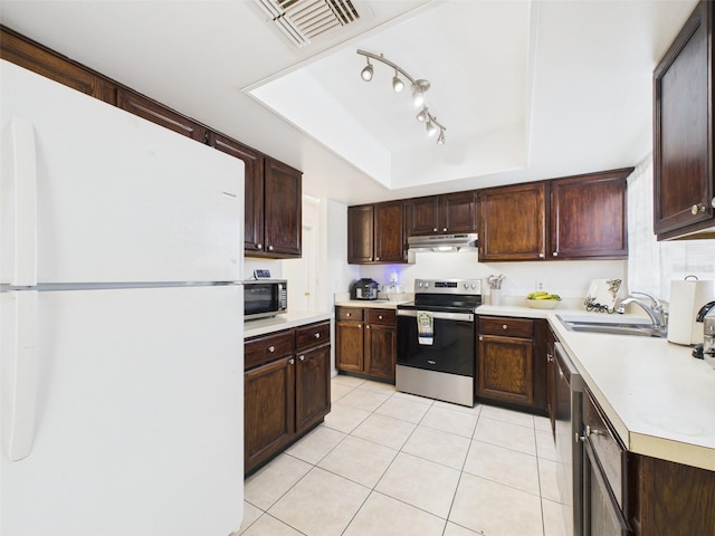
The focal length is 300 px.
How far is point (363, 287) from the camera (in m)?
3.822
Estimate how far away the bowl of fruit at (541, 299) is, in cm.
287.3
